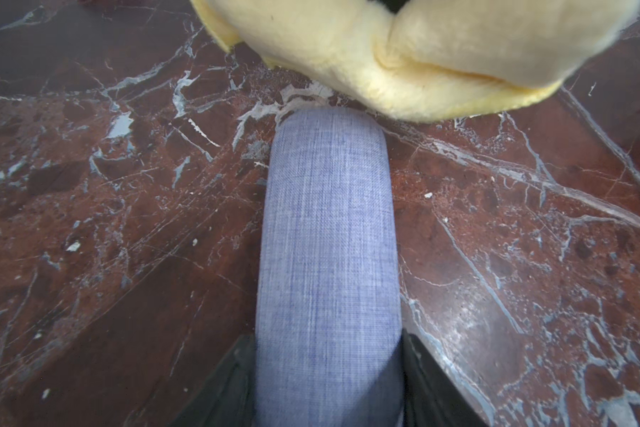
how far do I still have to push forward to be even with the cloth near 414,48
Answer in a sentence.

Moving straight along its axis, the tool tip reaches the level of the cloth near 414,48 after 35 millimetres.

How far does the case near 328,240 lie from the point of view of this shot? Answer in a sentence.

From the lens, the case near 328,240 is about 95 millimetres away.

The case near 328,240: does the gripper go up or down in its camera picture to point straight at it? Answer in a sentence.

Per the wrist feed, pointing the jaws at the case near 328,240 needs a move up.

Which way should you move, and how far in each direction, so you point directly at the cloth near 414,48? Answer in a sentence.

The in-plane displacement between the gripper axis and the cloth near 414,48 amounts to 29 millimetres to the right and 98 millimetres up.

